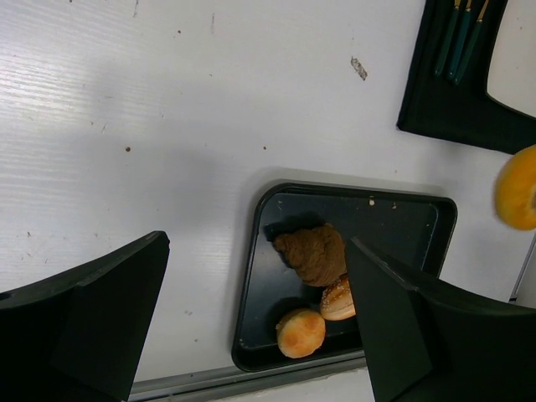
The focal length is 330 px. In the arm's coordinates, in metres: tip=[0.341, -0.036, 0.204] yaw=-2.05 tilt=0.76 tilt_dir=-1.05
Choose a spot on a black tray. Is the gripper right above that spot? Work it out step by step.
Black tray: pixel (410, 226)
Spot straight below the gripper: (172, 174)
Offset right in the image ≈ 0.342 m
Offset up in the image ≈ -0.107 m
Image right, in the arm's axes = (cos(yaw), sin(yaw)) = (cos(-2.05), sin(-2.05)) = (-0.461, -0.887)
Image up, in the arm's axes = (-sin(yaw), cos(yaw)) = (0.887, -0.461)
Move = offset right · image right + offset up · image up = 0.342 · (-0.461, -0.887) + (-0.107) · (0.887, -0.461) = (-0.253, -0.254) m
Goal = tip + move = (0.341, -0.036) + (-0.253, -0.254) = (0.088, -0.290) m
Length of the move = √((-0.253)² + (-0.254)²) = 0.359 m
Lined up (within 0.02 m)? 0.359 ≥ 0.02, so no
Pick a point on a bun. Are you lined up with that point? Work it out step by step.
Bun: pixel (300, 330)
Spot straight below the gripper: (172, 174)
Offset right in the image ≈ 0.135 m
Offset up in the image ≈ -0.201 m
Image right, in the arm's axes = (cos(yaw), sin(yaw)) = (cos(-2.05), sin(-2.05)) = (-0.461, -0.887)
Image up, in the arm's axes = (-sin(yaw), cos(yaw)) = (0.887, -0.461)
Move = offset right · image right + offset up · image up = 0.135 · (-0.461, -0.887) + (-0.201) · (0.887, -0.461) = (-0.241, -0.027) m
Goal = tip + move = (0.341, -0.036) + (-0.241, -0.027) = (0.100, -0.063) m
Length of the move = √((-0.241)² + (-0.027)²) = 0.243 m
Lined up (within 0.02 m)? 0.243 ≥ 0.02, so no
